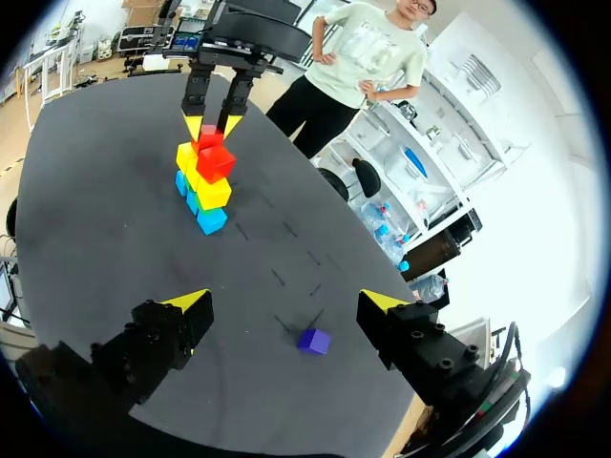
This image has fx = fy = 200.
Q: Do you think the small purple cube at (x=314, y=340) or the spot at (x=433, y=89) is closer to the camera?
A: the small purple cube at (x=314, y=340)
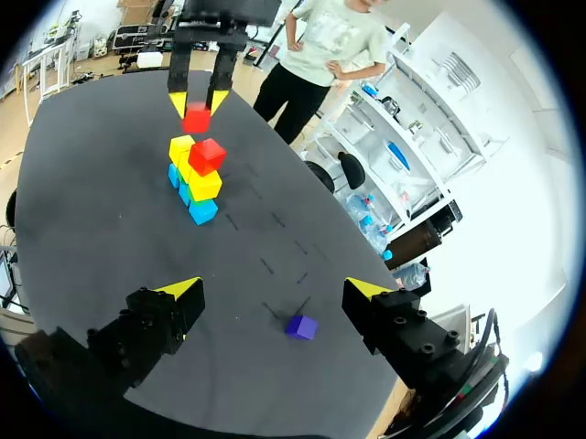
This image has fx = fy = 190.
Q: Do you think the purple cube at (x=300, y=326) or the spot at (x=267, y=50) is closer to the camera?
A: the purple cube at (x=300, y=326)
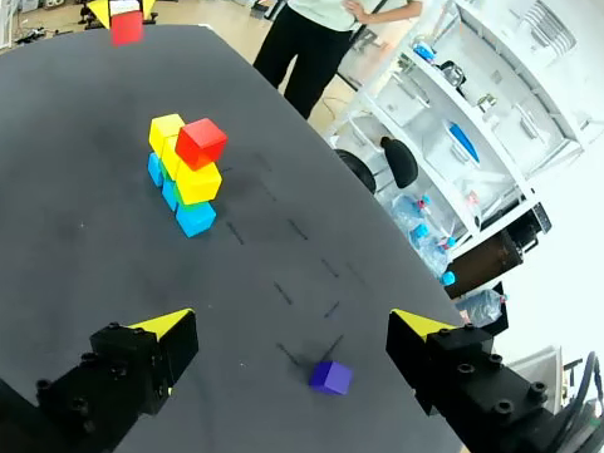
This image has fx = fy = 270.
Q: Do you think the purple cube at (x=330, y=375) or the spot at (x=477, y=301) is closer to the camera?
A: the purple cube at (x=330, y=375)
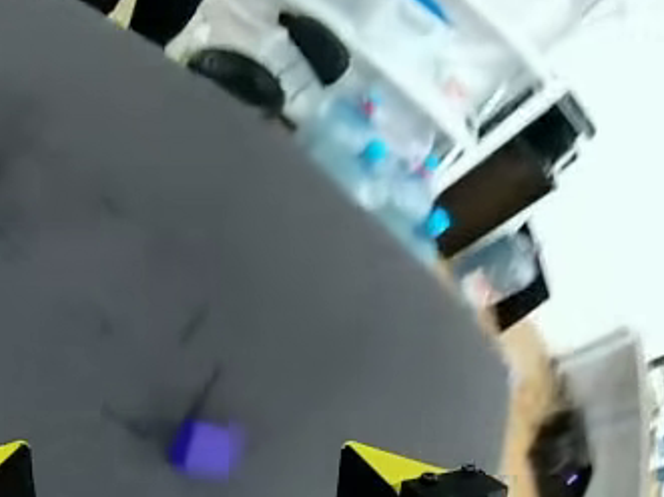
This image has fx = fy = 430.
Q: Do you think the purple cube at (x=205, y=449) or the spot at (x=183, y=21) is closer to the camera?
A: the purple cube at (x=205, y=449)
